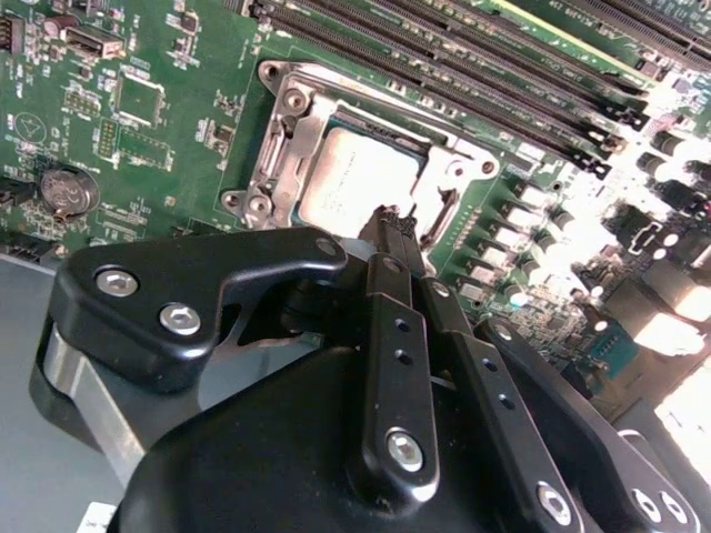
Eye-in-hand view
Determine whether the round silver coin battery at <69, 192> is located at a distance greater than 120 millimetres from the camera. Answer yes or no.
Yes
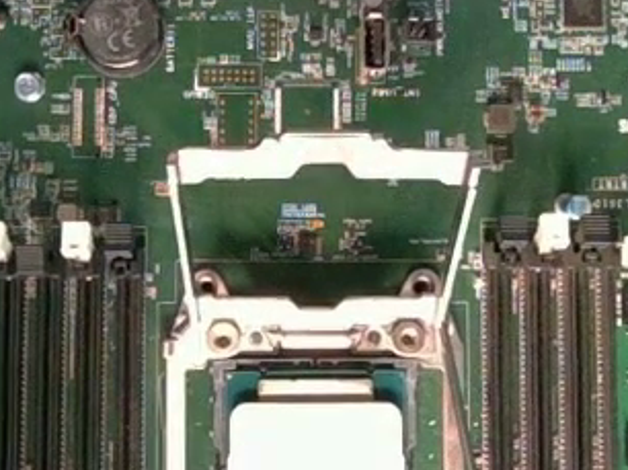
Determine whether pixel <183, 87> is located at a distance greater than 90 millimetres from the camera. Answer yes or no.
Yes
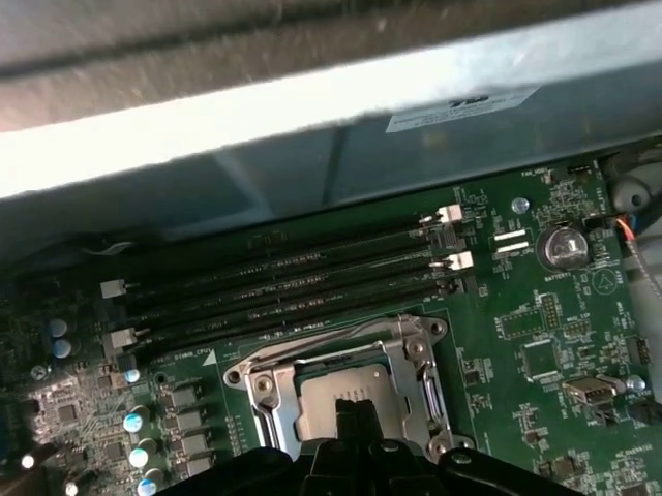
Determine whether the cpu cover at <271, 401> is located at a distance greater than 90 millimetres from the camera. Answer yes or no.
Yes
